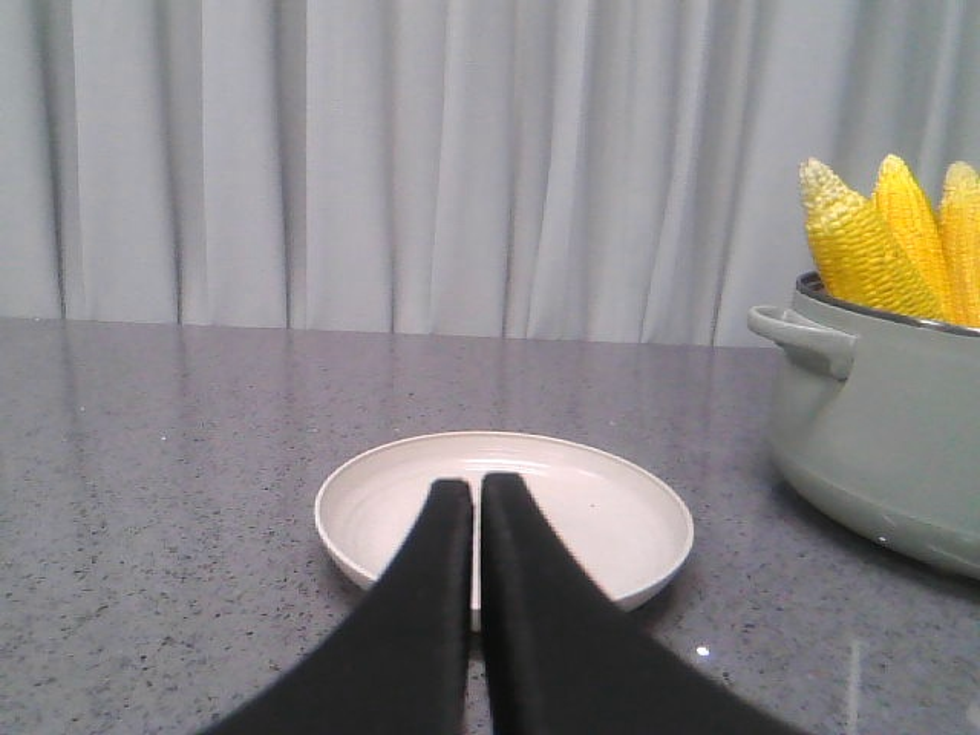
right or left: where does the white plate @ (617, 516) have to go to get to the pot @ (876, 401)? right
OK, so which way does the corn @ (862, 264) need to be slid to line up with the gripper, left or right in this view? left
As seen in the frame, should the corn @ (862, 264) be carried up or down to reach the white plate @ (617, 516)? down
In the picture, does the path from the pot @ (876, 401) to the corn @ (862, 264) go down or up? up
